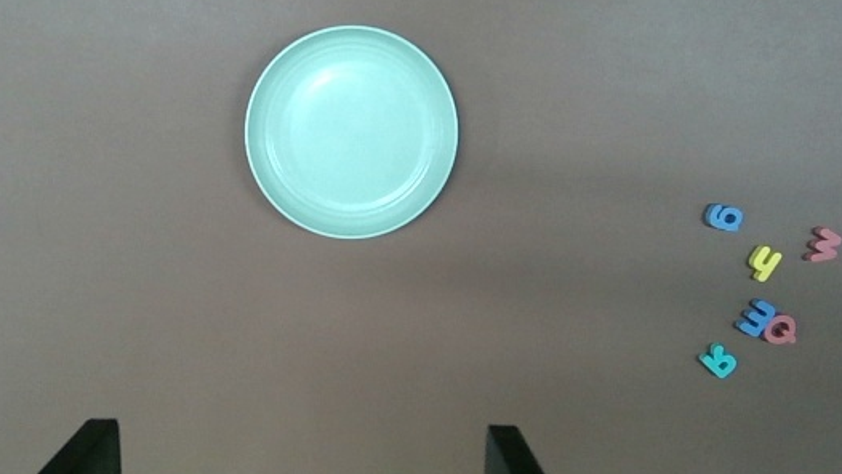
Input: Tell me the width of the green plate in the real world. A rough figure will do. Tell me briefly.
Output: 199 mm, roughly.
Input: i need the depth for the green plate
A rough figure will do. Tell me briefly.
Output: Maybe 598 mm.
